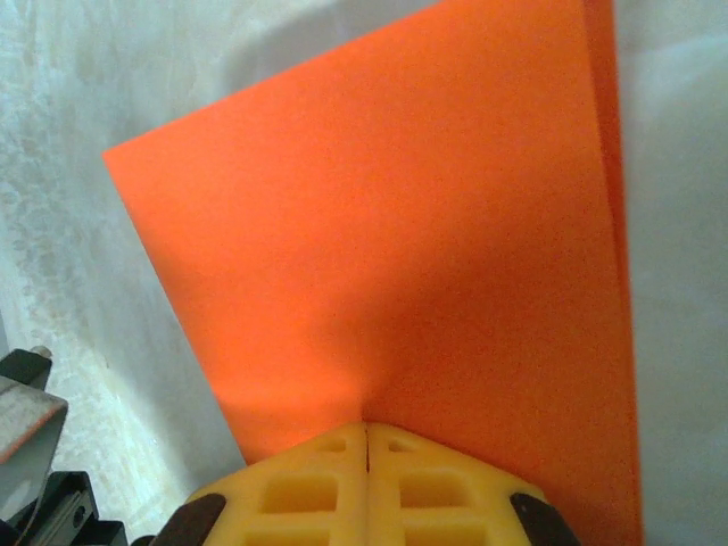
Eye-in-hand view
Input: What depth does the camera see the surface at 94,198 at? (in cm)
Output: roughly 19.5cm
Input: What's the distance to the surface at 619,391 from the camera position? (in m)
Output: roughly 0.059m
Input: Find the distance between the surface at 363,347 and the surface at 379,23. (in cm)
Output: roughly 5.7cm
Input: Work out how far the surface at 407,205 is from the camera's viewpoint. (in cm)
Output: roughly 7.0cm
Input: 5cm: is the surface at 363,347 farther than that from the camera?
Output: yes
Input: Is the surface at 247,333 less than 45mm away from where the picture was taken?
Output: no
